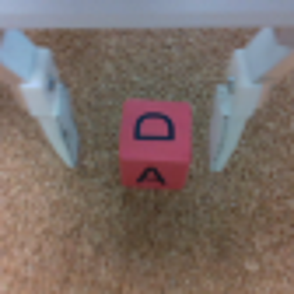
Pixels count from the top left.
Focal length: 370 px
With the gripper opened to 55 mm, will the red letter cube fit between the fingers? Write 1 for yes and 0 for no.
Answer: 1
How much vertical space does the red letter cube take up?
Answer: around 37 mm
